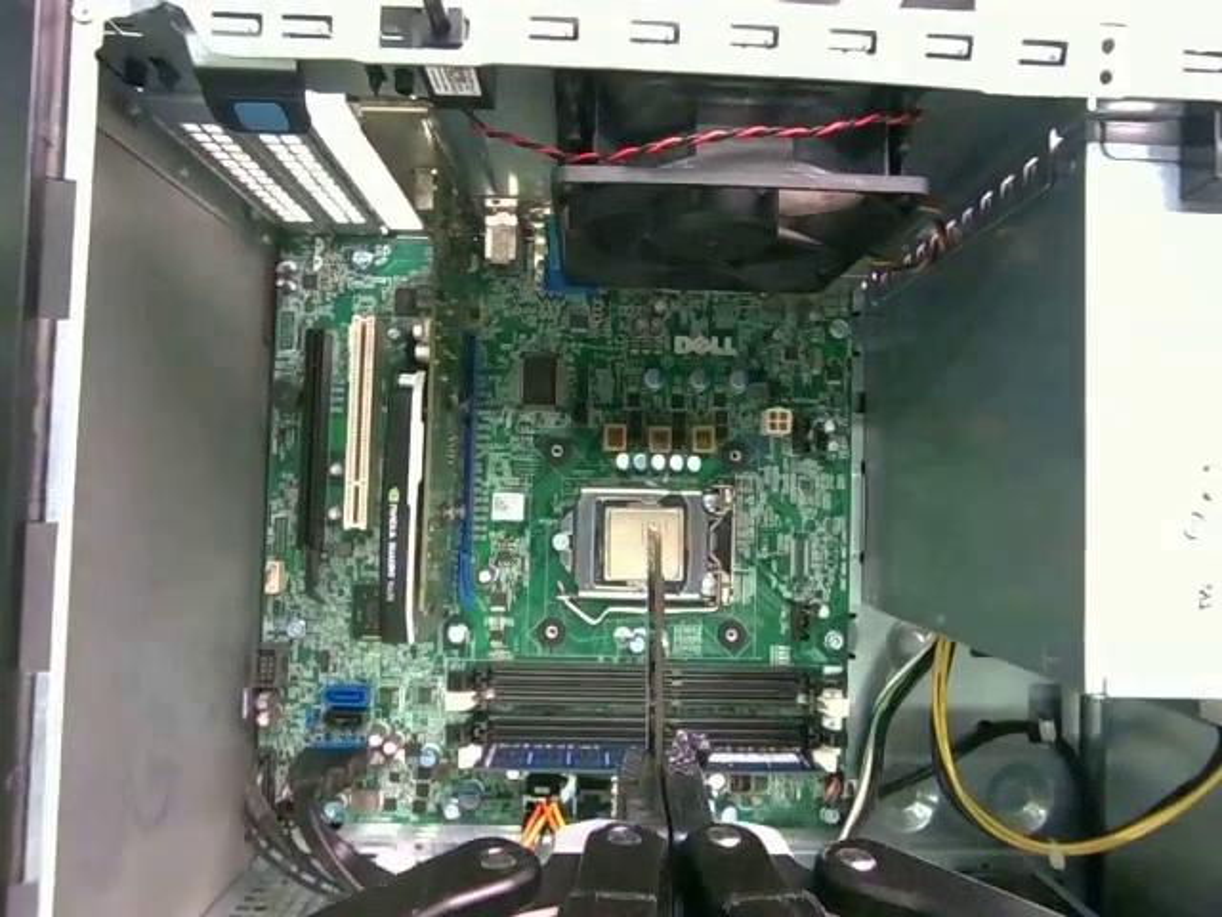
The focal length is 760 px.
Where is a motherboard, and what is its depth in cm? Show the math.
Location: (489, 428)
Edges: (268, 520), (848, 533)
Span in pixels = sqrt((848 - 268)^2 + (533 - 520)^2) = 580 px
Actual span ≈ 24.3 cm
Depth = focal length * actual span / span in pixels = 760 * 24.3 / 580 = 31.8 cm
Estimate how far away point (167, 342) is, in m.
0.244
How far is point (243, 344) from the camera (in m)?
0.296
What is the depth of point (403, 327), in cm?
31.7
